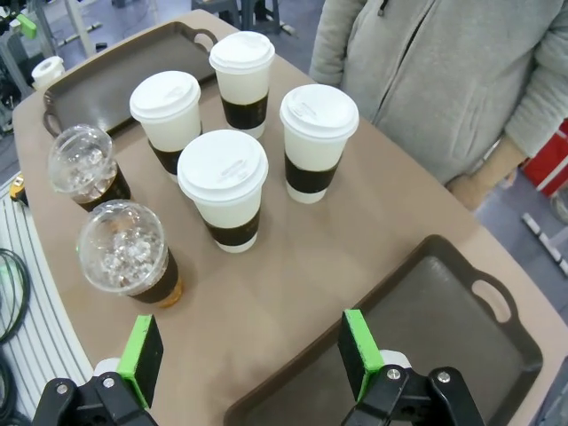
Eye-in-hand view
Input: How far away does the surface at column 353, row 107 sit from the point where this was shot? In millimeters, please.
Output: 344
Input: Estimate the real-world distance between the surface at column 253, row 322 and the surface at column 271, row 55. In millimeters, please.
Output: 350
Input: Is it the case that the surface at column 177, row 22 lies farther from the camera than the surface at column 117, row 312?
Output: yes
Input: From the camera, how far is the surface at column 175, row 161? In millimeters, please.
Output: 420
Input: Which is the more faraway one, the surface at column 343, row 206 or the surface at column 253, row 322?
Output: surface at column 343, row 206
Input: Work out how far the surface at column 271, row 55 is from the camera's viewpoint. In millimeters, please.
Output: 393
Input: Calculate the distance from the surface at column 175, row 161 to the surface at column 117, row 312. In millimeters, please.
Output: 222
